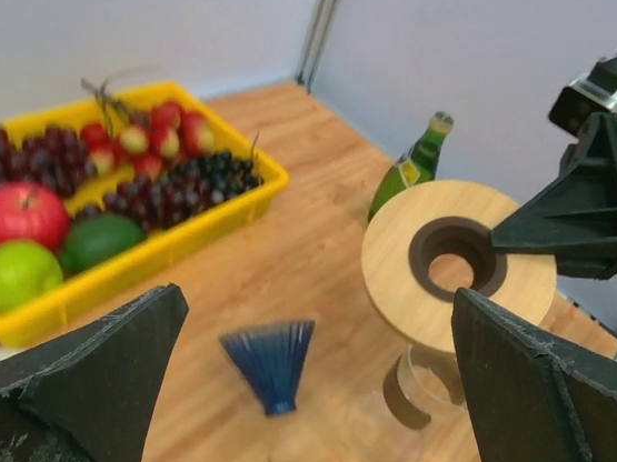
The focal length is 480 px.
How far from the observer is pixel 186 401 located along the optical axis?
445 mm

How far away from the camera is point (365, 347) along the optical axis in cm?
54.4

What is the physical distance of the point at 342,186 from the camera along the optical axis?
0.746 metres

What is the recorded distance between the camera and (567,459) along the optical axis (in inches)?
3.15

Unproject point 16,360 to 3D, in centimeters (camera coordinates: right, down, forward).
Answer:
(-5.3, 2.4, 8.7)

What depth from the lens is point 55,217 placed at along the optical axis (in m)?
0.475

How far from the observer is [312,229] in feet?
2.156

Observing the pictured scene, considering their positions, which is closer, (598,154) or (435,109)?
(598,154)

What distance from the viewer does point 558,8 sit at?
0.642 metres

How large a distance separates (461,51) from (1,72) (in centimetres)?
63.4

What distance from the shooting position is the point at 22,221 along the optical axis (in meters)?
0.454

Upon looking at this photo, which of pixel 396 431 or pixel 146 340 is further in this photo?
pixel 396 431

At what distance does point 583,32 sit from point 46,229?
2.274 ft

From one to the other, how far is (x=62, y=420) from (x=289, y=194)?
2.022 ft

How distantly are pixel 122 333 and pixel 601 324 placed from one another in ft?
2.702

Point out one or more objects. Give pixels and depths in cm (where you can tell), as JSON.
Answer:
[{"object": "table", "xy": [317, 313]}, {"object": "green bottle", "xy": [415, 169], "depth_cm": 61.0}]

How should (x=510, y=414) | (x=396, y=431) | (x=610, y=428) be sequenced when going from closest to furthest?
(x=610, y=428), (x=510, y=414), (x=396, y=431)

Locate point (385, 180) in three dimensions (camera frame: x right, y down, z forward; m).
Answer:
(0.104, -0.068, 0.649)
